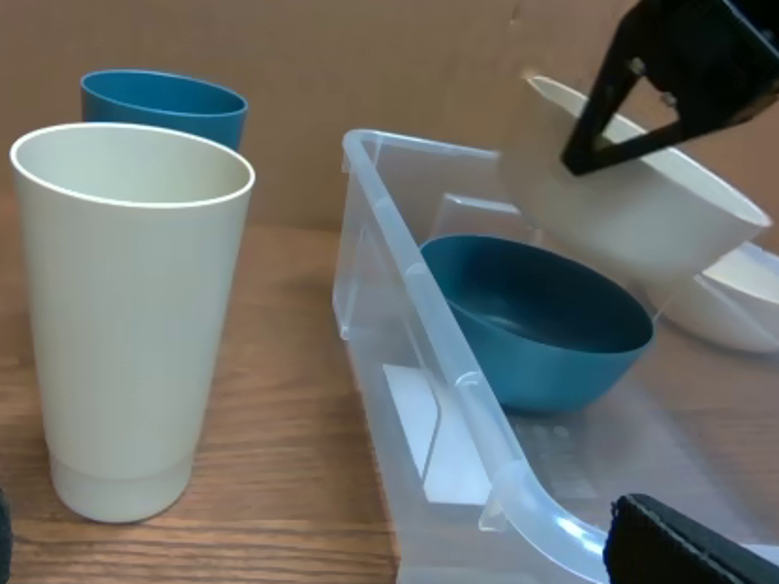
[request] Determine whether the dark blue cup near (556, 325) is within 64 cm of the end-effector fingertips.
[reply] yes
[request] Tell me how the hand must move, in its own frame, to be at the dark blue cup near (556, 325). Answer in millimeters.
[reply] right: 180, down: 144, forward: 326
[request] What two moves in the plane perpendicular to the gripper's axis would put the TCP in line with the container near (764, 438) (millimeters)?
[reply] right: 278, down: 169
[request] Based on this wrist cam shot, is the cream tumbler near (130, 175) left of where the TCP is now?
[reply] yes
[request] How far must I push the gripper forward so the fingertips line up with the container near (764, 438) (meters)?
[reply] 0.226
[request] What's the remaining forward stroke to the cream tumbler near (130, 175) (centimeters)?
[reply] 19.2
